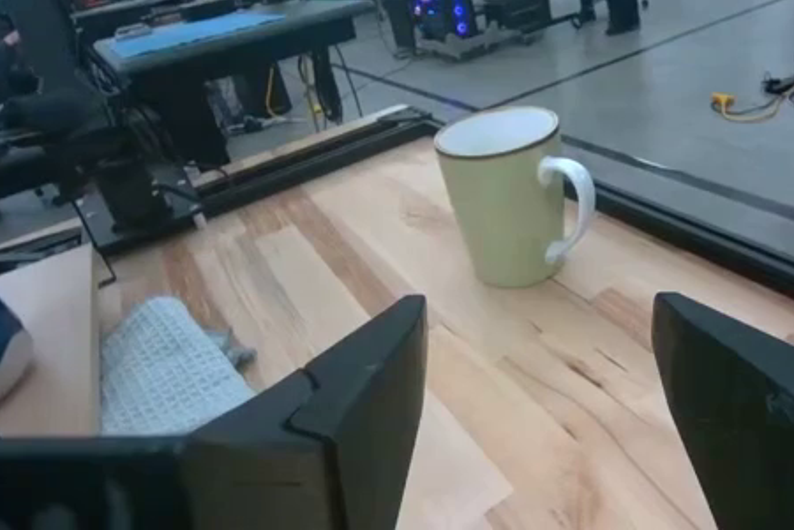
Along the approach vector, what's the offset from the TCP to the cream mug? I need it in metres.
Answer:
0.280m
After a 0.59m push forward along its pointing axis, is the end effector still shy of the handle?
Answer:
nope
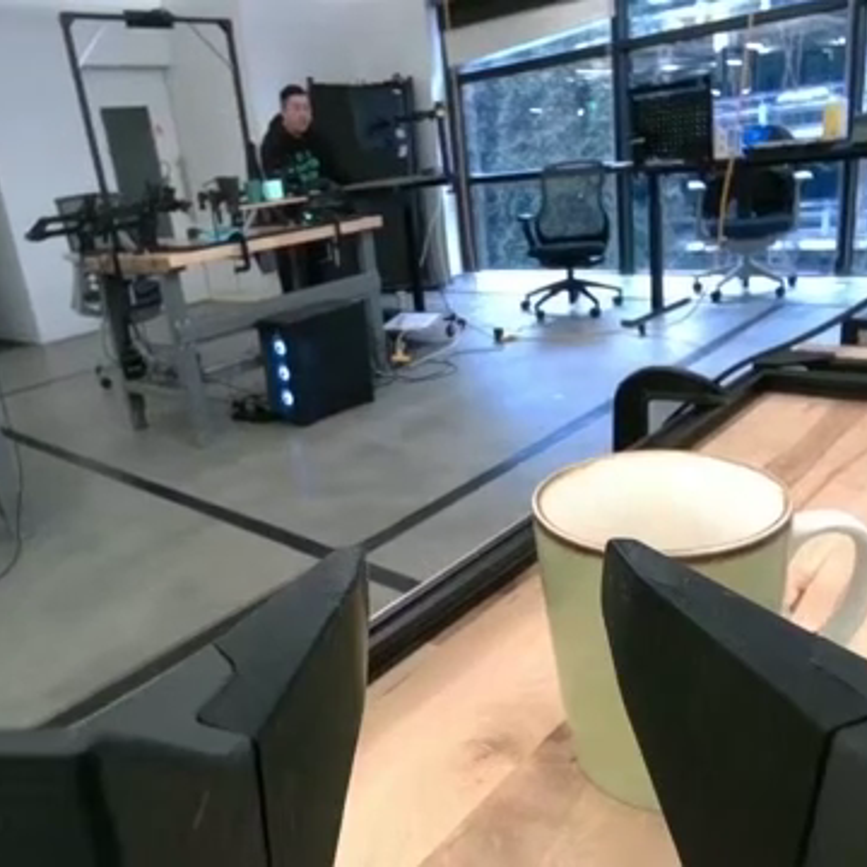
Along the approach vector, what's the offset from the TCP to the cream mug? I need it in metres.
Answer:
0.165m
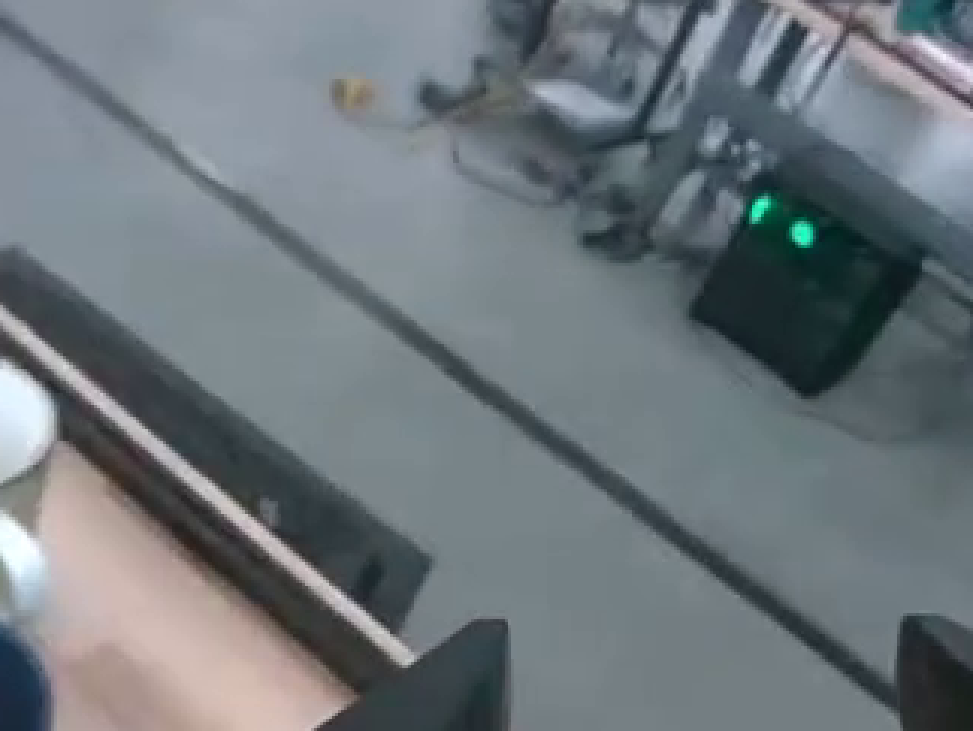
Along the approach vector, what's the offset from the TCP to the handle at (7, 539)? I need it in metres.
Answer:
0.289m
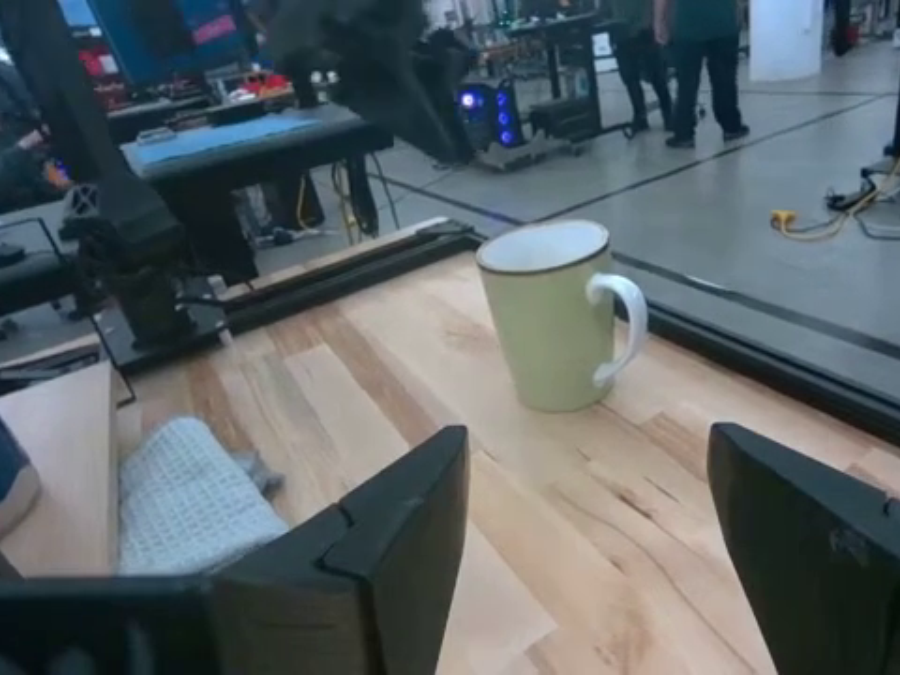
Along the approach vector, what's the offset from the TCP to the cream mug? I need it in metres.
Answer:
0.281m
